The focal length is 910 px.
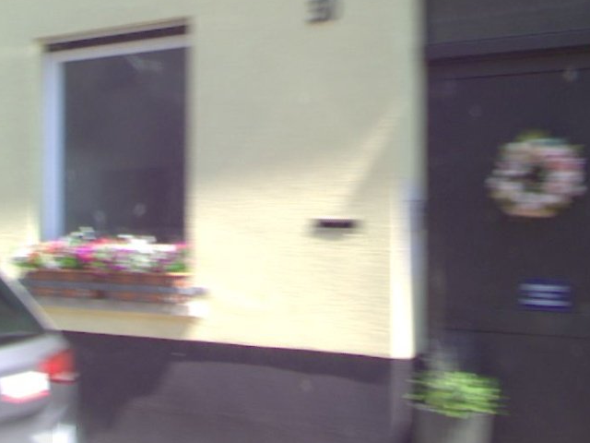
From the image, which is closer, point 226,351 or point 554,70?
point 554,70

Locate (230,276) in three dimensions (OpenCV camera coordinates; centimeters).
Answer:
(-36, 29, 499)

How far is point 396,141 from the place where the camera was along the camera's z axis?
452 centimetres

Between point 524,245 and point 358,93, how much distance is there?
1.09m

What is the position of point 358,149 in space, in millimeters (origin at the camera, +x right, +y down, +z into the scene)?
(315, -353, 4626)

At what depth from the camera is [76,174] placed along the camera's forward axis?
20.2 ft

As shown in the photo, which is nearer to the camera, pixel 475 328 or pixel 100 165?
pixel 475 328

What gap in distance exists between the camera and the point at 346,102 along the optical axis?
4645mm

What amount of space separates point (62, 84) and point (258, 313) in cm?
207

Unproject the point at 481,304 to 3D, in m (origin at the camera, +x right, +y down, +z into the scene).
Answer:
(0.93, 0.40, 4.62)

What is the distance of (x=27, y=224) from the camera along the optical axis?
18.7 feet

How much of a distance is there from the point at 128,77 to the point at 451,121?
2.92m

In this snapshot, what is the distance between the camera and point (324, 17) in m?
4.70

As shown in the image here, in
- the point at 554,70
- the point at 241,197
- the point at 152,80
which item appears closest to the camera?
the point at 554,70

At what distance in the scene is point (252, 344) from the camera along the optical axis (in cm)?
488

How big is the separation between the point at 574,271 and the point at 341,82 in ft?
4.74

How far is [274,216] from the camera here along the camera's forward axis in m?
4.86

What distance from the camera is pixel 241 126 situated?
496 centimetres

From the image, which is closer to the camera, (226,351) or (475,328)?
(475,328)

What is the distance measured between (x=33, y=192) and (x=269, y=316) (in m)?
1.87

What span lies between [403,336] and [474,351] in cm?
36

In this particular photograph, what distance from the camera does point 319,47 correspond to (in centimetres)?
472

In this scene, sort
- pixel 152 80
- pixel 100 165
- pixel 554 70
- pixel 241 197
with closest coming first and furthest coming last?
1. pixel 554 70
2. pixel 241 197
3. pixel 100 165
4. pixel 152 80
